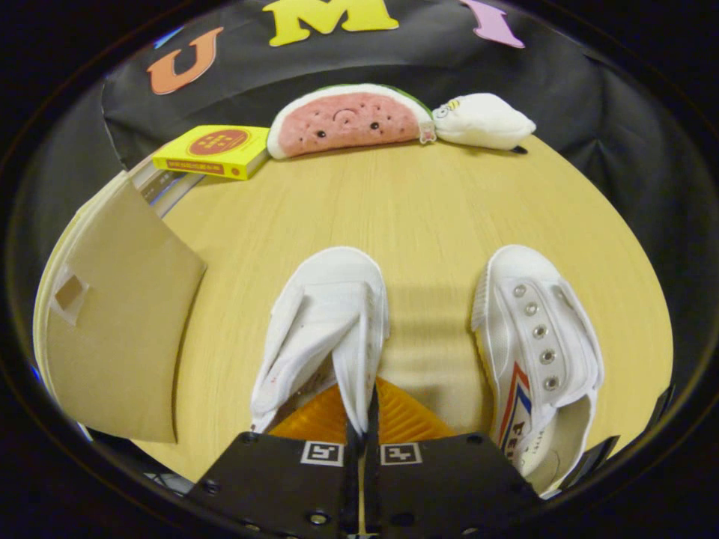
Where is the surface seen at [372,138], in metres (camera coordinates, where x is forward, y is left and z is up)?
(0.361, -0.020, 0.263)

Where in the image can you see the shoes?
[326, 329]

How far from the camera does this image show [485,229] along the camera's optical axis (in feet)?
0.79

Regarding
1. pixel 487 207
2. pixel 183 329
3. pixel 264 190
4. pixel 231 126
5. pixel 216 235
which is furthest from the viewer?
pixel 231 126

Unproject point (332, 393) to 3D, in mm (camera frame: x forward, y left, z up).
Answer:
(112, 15, -76)

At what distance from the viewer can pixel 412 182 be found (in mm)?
313

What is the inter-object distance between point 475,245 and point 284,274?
0.20 metres

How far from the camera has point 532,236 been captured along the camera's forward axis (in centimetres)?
22.5

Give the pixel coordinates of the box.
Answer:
(117, 314)

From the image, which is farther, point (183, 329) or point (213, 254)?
point (213, 254)

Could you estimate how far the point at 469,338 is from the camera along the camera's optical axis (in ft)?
0.55

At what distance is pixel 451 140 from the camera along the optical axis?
0.37 metres

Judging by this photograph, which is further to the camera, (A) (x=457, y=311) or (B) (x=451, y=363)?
(A) (x=457, y=311)

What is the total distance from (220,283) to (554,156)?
69.3cm

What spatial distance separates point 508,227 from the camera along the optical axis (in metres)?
0.24

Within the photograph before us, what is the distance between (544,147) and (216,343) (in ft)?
2.50

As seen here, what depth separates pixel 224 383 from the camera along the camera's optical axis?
0.16 meters

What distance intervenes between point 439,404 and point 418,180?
0.31m

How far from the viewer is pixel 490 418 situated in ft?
0.39
